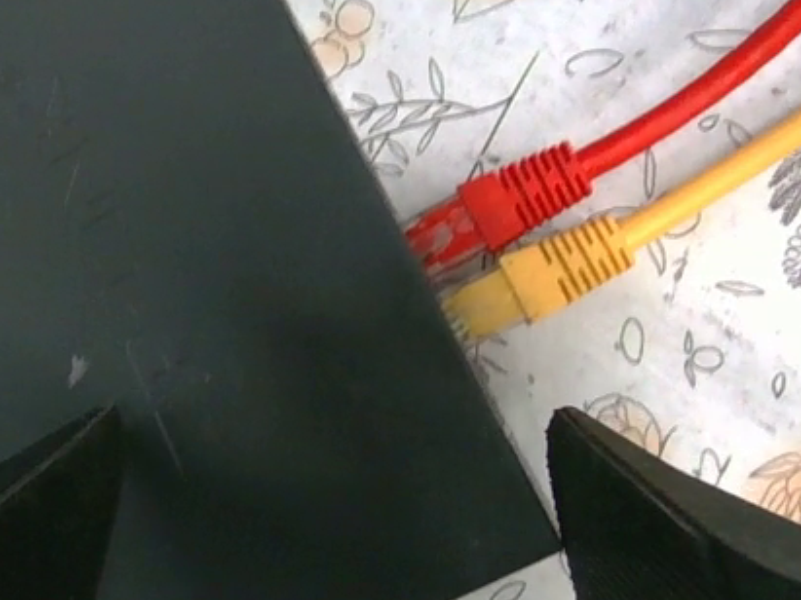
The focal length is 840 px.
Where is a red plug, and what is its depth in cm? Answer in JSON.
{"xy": [503, 203], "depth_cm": 15.8}
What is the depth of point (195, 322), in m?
0.151
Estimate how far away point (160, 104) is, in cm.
15.4
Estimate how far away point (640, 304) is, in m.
0.161
